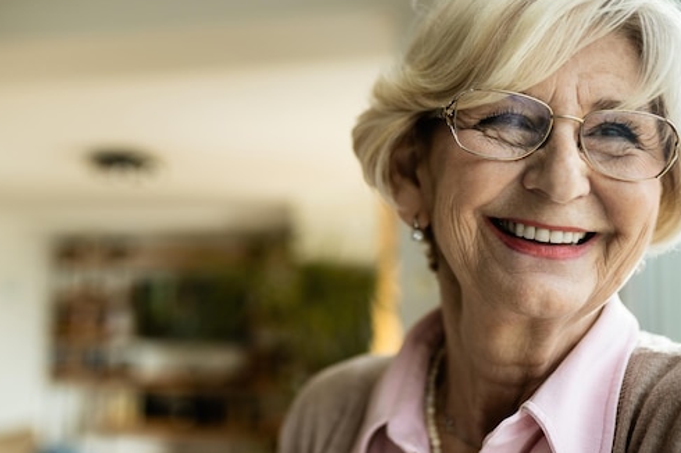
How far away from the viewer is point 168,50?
8.06 feet

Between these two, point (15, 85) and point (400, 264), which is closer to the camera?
point (400, 264)

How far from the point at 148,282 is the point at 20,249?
1.24 m

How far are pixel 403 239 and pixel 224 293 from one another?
507cm

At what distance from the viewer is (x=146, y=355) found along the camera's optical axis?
7460mm

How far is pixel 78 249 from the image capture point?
747cm

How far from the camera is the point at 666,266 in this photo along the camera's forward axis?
1238 mm

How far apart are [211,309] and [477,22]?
6.65 metres

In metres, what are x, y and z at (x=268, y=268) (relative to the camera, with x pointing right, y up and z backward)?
(-0.64, -0.38, -6.63)

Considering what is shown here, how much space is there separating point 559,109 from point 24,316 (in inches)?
279

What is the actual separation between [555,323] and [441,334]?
0.95 ft

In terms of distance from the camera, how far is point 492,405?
93cm

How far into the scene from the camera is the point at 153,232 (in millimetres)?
7368

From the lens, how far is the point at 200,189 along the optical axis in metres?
5.97

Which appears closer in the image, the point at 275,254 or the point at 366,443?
the point at 366,443

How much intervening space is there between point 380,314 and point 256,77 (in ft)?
4.64

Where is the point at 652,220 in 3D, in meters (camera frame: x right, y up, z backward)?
(0.33, 0.01, -0.82)

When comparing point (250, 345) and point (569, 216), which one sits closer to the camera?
point (569, 216)

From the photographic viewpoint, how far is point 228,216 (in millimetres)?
6840

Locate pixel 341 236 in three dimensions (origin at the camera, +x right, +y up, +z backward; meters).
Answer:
(0.00, -0.08, -5.43)

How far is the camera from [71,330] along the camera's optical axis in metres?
7.37

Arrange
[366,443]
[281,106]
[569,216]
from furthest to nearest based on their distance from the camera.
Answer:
[281,106], [366,443], [569,216]

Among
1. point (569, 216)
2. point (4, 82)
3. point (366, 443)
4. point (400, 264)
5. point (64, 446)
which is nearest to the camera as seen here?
point (569, 216)
